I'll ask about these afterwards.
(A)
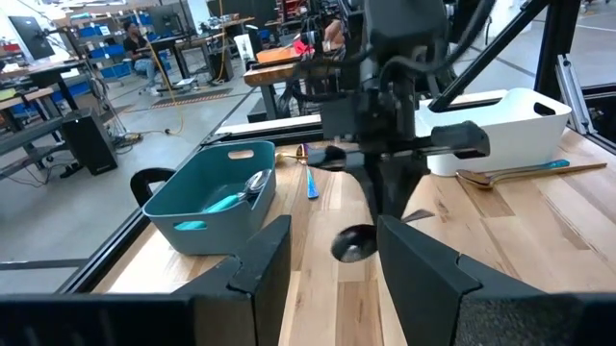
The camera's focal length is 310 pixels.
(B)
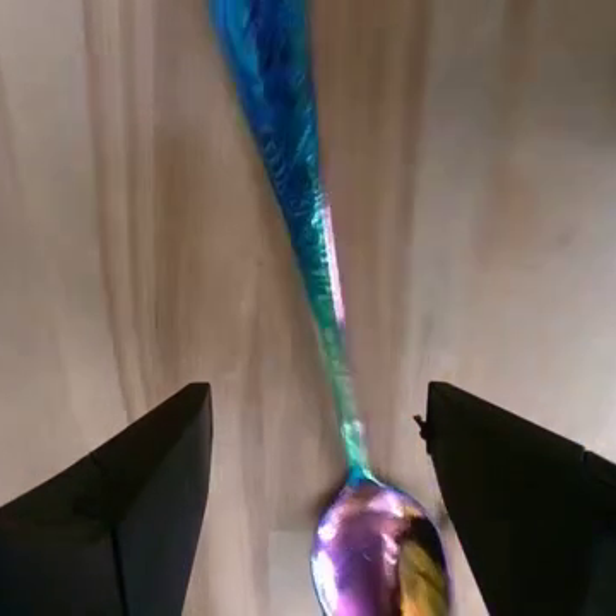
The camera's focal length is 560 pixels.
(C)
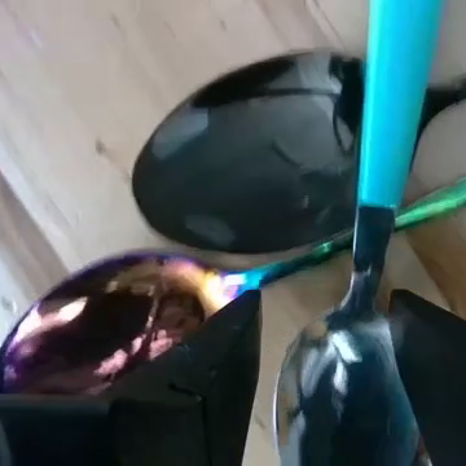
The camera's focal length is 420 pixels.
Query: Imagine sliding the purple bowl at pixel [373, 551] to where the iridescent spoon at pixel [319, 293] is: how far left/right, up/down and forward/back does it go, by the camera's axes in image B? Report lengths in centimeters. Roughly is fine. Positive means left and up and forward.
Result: 1, 6, -2
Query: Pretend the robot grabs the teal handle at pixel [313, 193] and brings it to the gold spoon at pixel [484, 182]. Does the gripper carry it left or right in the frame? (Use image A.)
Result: right
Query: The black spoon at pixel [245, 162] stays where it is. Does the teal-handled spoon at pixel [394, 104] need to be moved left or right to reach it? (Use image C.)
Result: left
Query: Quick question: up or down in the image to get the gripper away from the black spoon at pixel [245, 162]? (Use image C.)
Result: down
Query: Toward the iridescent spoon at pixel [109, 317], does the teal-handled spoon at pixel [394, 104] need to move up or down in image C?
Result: down
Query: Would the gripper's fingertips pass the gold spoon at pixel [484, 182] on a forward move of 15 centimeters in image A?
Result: Nope
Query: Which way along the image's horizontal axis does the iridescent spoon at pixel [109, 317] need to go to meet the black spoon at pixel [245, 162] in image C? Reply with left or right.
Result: right
